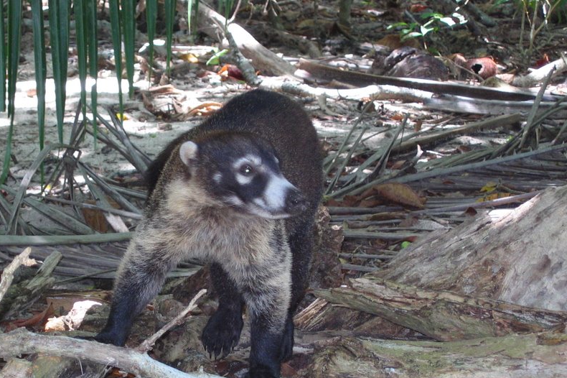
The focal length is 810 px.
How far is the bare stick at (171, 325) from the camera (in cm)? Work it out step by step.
Endpoints: (140, 352), (207, 291)
True span ≈ 35.2 cm
Span in the image = √((207 − 140)² + (352 − 291)²) = 91 px
Depth = focal length × true span ÷ span in the image = 810 × 35.2 ÷ 91 = 313.3 cm
